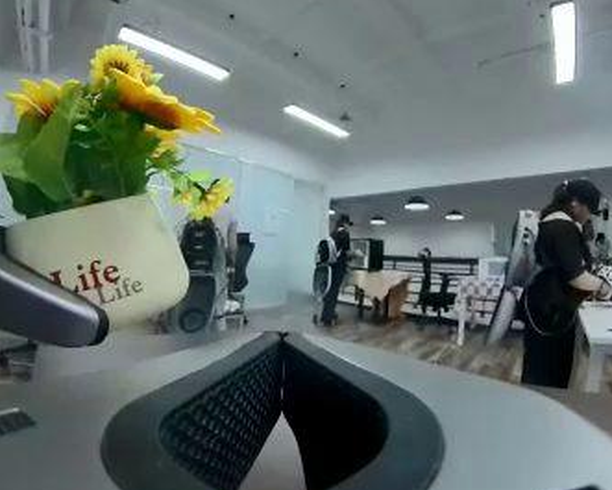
[request] How far into the scene is pixel [291, 128], counting from the camera, in m? A rough figure will do.
[reply] about 4.9 m
[request] Is pixel [289, 276] further back in the scene than pixel [426, 289]?
[reply] yes
[request] From this vantage point, how far off is pixel [152, 6], in m? A rough figure will do.
[reply] about 2.2 m
[request] What's the spatial distance between pixel [538, 91] and pixel [291, 128], in m? A rough figure will do.
[reply] about 4.2 m
[request] What's the depth of pixel [513, 65] in this frame, in m? A rough figure will do.
[reply] about 2.9 m
[request] What is the distance between the camera and pixel [538, 91], in m? A rough figure will do.
[reply] about 3.1 m
[request] What depth does the camera see pixel [339, 63] at, in m? A rough figure will do.
[reply] about 3.5 m
[request] distance pixel [426, 289] and pixel [513, 65]
[m] A rough figure will do.
[reply] about 3.4 m
